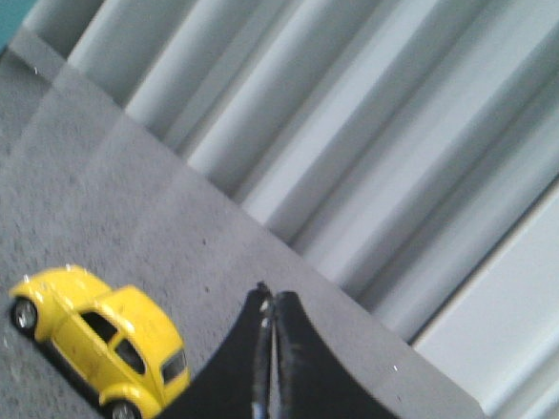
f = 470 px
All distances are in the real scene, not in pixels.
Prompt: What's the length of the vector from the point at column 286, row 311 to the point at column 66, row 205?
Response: They're about 30.7 cm apart.

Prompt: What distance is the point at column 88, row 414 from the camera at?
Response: The depth is 22.1 cm.

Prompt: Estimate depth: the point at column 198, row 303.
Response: About 36.9 cm.

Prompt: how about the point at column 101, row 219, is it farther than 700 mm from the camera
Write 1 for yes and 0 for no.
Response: 0

